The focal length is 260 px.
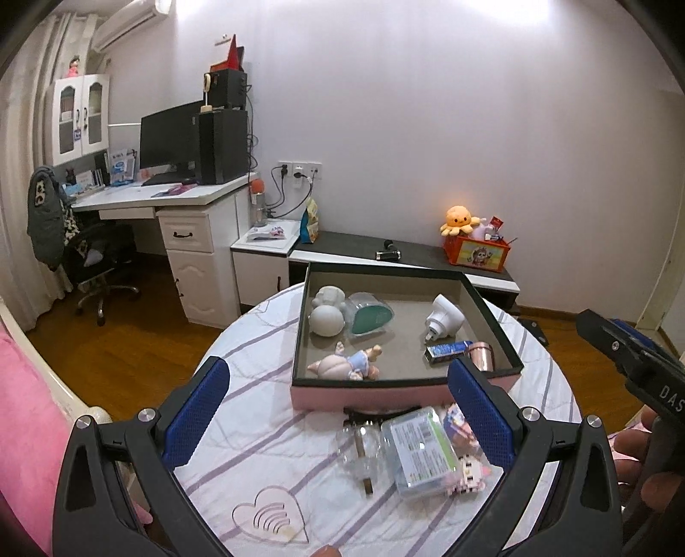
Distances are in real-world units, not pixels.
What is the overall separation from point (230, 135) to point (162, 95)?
83.3 cm

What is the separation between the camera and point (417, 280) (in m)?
0.448

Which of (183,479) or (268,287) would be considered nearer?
(183,479)

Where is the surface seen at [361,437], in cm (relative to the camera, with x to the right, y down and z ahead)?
(2.7, 16.2, 23.9)

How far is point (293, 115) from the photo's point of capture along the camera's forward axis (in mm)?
1173

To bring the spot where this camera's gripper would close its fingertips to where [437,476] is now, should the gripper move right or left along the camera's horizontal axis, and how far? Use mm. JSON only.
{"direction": "right", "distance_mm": 87}

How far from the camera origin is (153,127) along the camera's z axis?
1099 mm

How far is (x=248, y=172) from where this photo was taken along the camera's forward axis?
1.292 m

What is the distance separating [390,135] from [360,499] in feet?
4.554

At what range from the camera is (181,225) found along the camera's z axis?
0.991m

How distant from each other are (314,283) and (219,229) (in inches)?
32.82

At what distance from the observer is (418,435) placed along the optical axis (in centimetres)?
21.0

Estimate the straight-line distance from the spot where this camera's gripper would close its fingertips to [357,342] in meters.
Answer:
0.235

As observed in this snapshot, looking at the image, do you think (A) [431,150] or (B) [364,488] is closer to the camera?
(B) [364,488]

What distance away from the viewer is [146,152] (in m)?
1.179

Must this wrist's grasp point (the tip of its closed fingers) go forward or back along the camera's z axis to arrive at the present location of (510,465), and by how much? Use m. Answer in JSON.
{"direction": "back", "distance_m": 0.081}

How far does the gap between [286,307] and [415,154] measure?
45.40 inches

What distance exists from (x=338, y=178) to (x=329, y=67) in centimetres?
62.4

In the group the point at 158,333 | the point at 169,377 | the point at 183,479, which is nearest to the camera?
the point at 183,479

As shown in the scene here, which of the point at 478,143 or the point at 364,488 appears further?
the point at 478,143

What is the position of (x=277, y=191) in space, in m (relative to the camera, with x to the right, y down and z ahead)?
(-0.326, -0.508, 1.398)

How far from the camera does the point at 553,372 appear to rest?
29.9 centimetres

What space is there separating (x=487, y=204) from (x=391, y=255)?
66.3 centimetres

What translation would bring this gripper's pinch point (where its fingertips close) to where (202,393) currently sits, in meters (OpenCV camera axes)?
(-0.048, 0.005, -0.051)

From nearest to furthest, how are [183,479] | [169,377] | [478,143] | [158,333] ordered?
[183,479]
[169,377]
[478,143]
[158,333]

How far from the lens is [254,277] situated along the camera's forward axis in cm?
127.5

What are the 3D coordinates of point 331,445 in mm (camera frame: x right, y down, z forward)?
(-5, 166, 232)
